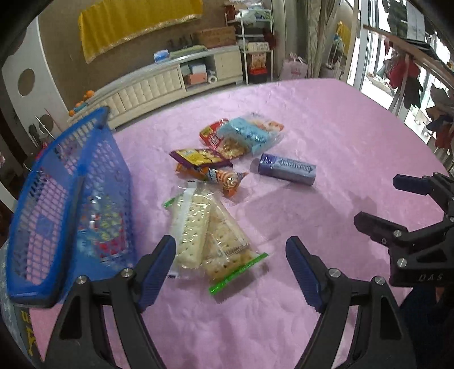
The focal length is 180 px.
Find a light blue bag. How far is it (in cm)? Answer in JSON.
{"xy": [250, 135], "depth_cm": 20.6}
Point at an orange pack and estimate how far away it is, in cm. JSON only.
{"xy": [224, 177], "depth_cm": 18.2}
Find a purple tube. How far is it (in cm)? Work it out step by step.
Pixel: (287, 169)
Opposite edges: (284, 180), (289, 158)
Span in pixels = √((289 − 284)² + (180 − 158)²) = 23 px
True span ≈ 2.7 cm
Depth = focal length × true span / span in pixels = 180 × 2.7 / 23 = 21.1 cm
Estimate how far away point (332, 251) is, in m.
0.14
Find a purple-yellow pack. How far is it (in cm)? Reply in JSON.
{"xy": [199, 157], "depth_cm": 19.6}
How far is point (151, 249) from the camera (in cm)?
16.3
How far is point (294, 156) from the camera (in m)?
0.22
